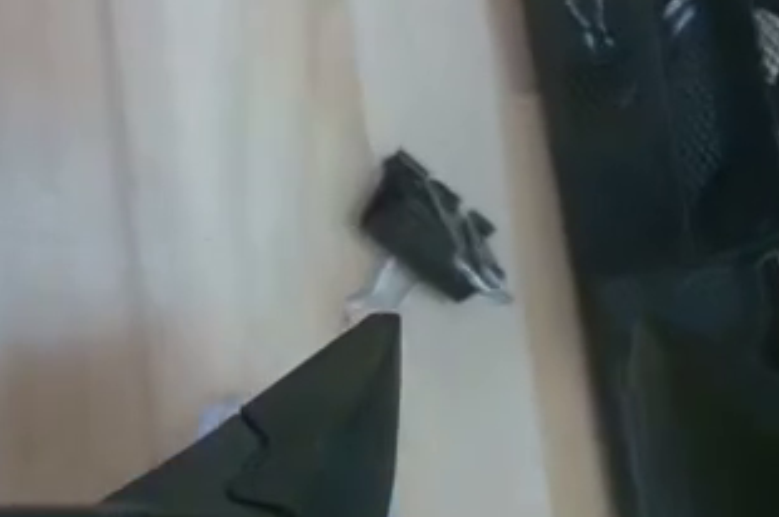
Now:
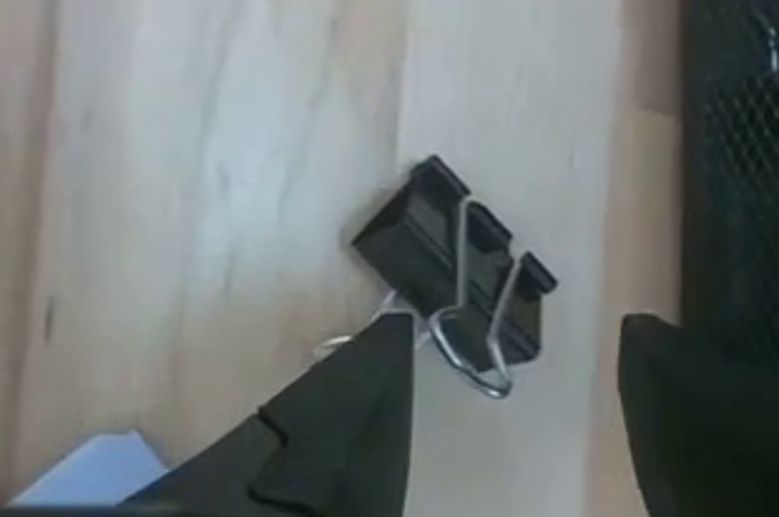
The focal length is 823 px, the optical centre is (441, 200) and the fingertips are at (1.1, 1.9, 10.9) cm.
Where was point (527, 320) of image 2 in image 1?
[483, 257]
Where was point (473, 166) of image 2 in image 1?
[420, 153]
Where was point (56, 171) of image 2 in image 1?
[141, 212]
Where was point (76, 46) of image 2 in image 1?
[136, 114]
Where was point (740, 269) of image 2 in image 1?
[605, 192]
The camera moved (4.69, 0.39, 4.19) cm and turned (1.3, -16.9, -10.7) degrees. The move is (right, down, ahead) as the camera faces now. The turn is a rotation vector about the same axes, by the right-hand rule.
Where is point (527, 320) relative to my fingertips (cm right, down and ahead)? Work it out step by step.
Same point in image 1: (483, 257)
Lens distortion: small
Corrected for the turn = (483, 257) rotated by (-1.3, 16.9, 10.7) degrees = (722, 311)
Parallax in x = 722 - 527 = 195 px
Pixels from centre = 722 - 441 = 281 px
Depth = (focal length * move right - pixels from centre * move ahead) / parallax = (823 * 4.69 - 281 * 4.19) / 195 = (3859.87 - 1177.39) / 195 = 2682.48 / 195 = 13.8 cm
Right of the camera = (x - centre x) * depth / focal length = (527 - 441) * 13.8 / 823 = 1.4 cm
Down from the camera = (y - centre y) * depth / focal length = (320 - 200) * 13.8 / 823 = 2.0 cm
From the fingertips = (right, down, depth) - fingertips = (1.4, 2.0, 13.8) - (1.1, 1.9, 10.9) = (0.3, 0.1, 2.9) cm
Between the fingers? no
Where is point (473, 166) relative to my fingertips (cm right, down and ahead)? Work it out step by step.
Same point in image 1: (420, 153)
Lens distortion: small
Corrected for the turn = (420, 153) rotated by (-1.3, 16.9, 10.7) degrees = (675, 190)
Parallax in x = 675 - 473 = 202 px
Pixels from centre = 675 - 441 = 234 px
Depth = (focal length * move right - pixels from centre * move ahead) / parallax = (823 * 4.69 - 234 * 4.19) / 202 = (3859.87 - 980.46) / 202 = 2879.41 / 202 = 14.3 cm
Right of the camera = (x - centre x) * depth / focal length = (473 - 441) * 14.3 / 823 = 0.6 cm
Down from the camera = (y - centre y) * depth / focal length = (166 - 200) * 14.3 / 823 = -0.6 cm
From the fingertips = (right, down, depth) - fingertips = (0.6, -0.6, 14.3) - (1.1, 1.9, 10.9) = (-0.5, -2.5, 3.4) cm
Between the fingers? no
